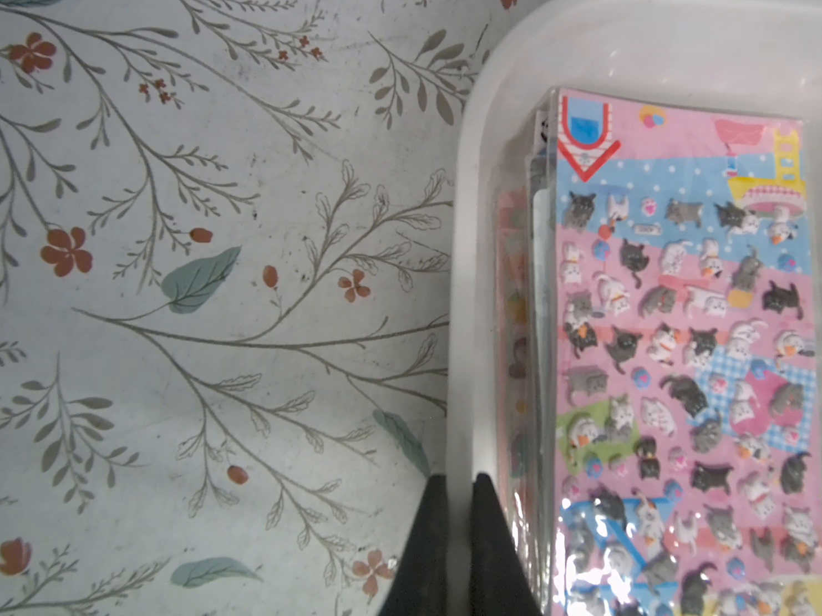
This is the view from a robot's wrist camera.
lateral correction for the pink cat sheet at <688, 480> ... Right.
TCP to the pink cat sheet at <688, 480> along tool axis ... 0.014 meters.
